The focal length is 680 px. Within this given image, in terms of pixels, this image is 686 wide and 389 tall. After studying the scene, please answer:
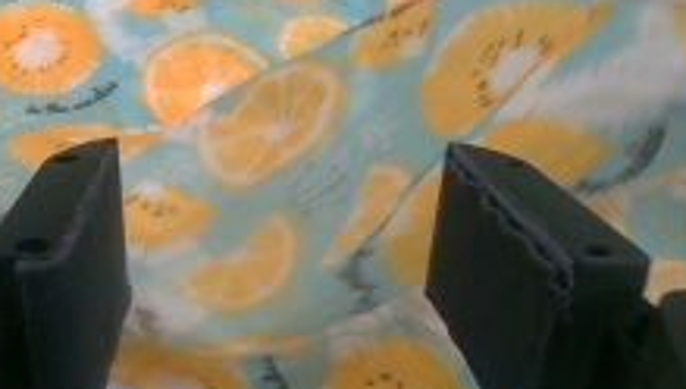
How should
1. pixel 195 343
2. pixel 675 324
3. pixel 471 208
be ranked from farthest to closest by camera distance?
pixel 195 343
pixel 471 208
pixel 675 324

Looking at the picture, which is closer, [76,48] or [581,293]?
[581,293]

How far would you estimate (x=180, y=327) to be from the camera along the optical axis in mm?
178

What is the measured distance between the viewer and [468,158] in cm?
11.3

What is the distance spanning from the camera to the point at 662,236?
0.249 meters

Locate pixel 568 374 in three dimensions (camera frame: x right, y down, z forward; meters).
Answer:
(0.028, 0.023, 0.088)

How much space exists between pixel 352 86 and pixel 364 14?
4.13 inches

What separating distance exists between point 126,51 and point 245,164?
0.280ft

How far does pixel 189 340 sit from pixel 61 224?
10.2cm

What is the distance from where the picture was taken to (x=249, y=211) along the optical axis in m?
0.186

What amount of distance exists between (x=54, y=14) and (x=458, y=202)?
0.627 feet

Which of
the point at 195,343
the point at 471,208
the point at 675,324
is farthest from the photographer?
the point at 195,343

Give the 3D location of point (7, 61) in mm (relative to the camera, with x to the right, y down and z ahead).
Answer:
(-116, -47, 225)

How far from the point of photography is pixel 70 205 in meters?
0.089

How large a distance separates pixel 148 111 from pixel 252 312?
3.49 inches

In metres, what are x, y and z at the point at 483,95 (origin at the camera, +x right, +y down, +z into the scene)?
(0.034, -0.024, 0.182)

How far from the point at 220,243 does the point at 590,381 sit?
116 millimetres

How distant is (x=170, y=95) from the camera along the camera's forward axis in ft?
0.776

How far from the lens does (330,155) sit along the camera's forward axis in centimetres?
18.5

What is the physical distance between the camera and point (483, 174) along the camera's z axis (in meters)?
0.108

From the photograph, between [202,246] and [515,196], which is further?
[202,246]

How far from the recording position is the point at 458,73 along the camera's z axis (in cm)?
18.4

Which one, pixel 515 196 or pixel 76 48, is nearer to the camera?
pixel 515 196
